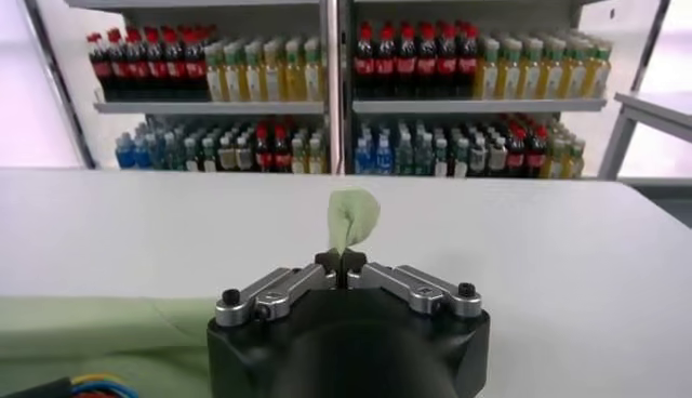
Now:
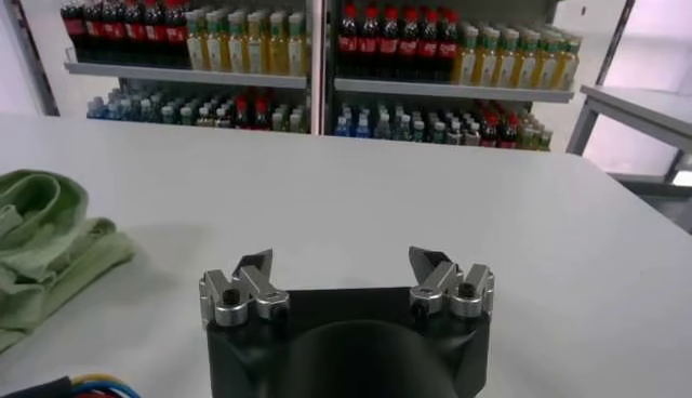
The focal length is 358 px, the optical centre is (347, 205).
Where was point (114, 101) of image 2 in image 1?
[140, 136]
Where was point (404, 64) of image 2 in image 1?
[424, 82]
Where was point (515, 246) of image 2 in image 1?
[559, 306]
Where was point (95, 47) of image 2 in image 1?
[122, 86]
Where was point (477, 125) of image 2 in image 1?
[503, 140]
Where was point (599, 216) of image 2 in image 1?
[656, 262]
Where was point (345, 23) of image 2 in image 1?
[361, 45]
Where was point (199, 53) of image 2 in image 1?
[218, 85]
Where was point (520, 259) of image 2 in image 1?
[567, 324]
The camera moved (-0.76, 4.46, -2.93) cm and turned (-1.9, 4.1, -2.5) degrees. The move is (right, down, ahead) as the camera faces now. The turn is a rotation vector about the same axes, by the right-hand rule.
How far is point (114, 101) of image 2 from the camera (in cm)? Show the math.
Same point in image 1: (140, 136)
Lens distortion: small
Without the rotation = (140, 136) rotated by (1.9, -4.1, 2.5) degrees = (106, 110)
Parallax in y = 110 - 101 = 9 px, too small to triangulate
Estimated depth ~ 142.8 cm
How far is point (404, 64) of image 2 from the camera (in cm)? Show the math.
Same point in image 1: (424, 82)
Lens distortion: small
Without the rotation = (424, 82) rotated by (1.9, -4.1, 2.5) degrees = (404, 73)
Parallax in y = 73 - 64 = 9 px, too small to triangulate
Estimated depth ~ 130.3 cm
